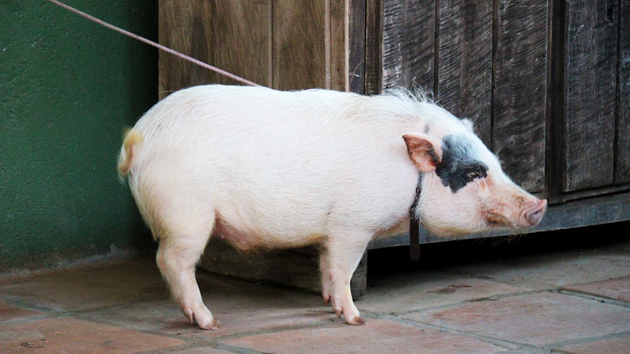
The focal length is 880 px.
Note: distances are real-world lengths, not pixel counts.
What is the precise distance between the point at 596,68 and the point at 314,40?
1.81m

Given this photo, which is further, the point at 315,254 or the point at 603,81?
the point at 603,81

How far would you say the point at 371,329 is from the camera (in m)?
3.57

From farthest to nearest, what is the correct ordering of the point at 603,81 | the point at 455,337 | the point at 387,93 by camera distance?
1. the point at 603,81
2. the point at 387,93
3. the point at 455,337

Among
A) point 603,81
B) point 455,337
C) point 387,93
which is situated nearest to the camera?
point 455,337

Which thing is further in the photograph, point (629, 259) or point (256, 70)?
point (629, 259)

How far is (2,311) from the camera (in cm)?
377

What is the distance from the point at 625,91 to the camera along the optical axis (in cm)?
506

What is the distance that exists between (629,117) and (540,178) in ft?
2.53

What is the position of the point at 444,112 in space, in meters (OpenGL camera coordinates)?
(0.55, 0.27, -3.73)

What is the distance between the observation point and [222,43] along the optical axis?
444 centimetres

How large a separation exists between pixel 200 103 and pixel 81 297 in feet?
3.80

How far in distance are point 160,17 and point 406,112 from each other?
172cm

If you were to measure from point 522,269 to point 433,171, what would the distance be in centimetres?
155

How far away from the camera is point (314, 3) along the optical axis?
3996 millimetres

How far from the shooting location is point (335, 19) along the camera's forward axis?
13.0 ft

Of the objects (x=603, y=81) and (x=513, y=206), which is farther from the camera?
(x=603, y=81)

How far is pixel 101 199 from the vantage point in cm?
475

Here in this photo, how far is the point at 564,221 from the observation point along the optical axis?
497cm

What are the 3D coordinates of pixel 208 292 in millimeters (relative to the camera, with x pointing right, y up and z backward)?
(-516, -557, -4254)

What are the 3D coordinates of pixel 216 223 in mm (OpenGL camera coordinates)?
(-399, -189, -3564)

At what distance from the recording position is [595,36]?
16.1ft

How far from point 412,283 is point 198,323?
142cm
